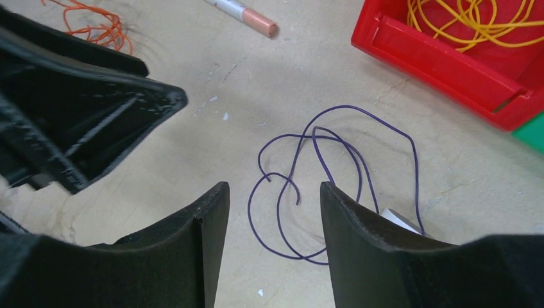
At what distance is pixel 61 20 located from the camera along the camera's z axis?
0.322m

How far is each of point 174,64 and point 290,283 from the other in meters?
0.237

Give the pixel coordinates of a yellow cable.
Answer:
[475,19]

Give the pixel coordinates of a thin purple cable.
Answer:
[324, 164]

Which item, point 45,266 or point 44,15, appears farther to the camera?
point 44,15

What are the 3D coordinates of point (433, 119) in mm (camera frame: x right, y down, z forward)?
(119, -30, 211)

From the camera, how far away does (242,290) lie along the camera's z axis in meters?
0.259

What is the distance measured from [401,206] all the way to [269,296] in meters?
0.140

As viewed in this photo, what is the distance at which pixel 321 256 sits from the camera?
0.237 metres

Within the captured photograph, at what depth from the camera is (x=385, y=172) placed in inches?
8.72

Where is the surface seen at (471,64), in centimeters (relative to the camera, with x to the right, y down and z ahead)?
(11.6, -5.6, 16.5)

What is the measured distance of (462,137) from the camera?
0.206 m

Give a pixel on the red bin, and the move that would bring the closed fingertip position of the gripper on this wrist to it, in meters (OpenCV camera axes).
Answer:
(437, 61), offset (0.102, -0.076, 0.024)

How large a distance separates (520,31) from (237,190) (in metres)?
0.245

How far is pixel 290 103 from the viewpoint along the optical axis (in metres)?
0.244

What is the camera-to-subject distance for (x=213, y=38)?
26.5 centimetres

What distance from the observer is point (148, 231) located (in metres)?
0.082

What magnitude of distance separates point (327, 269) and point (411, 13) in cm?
20.9

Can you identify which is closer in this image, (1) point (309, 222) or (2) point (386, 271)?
(2) point (386, 271)
